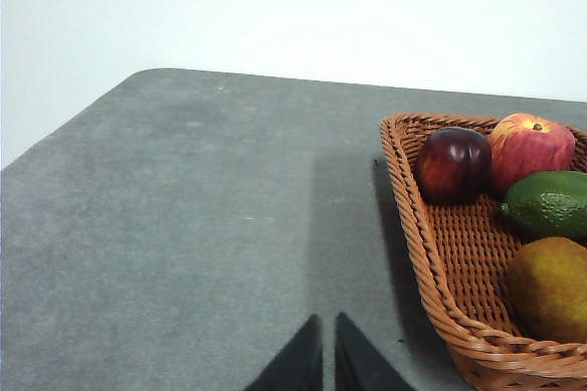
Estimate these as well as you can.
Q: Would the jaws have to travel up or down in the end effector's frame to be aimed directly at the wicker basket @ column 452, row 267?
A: down
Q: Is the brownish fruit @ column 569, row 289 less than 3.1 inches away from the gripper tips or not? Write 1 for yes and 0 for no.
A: 0
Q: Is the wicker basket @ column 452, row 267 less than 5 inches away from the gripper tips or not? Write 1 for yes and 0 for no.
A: 0
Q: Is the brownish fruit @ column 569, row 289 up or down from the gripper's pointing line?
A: down
